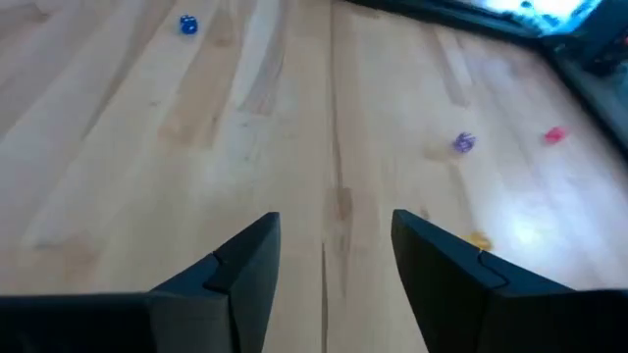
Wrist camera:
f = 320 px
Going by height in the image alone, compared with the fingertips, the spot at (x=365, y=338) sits lower.
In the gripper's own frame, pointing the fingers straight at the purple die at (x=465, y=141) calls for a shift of 14.2 centimetres to the right and 2.5 centimetres down.
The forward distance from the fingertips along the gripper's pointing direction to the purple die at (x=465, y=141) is 21.3 centimetres.
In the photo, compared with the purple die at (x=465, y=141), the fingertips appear lower.
